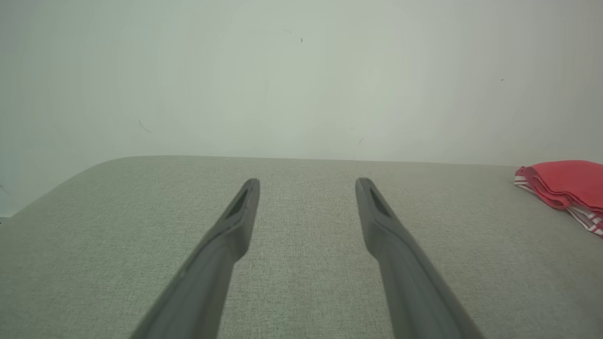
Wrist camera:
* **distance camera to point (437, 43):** 0.599 meters
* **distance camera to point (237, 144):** 0.666 meters
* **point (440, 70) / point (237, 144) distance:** 0.575 meters
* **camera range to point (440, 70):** 0.624 meters
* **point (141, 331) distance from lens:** 0.049 meters
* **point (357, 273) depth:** 0.243 meters
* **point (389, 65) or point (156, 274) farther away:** Point (389, 65)
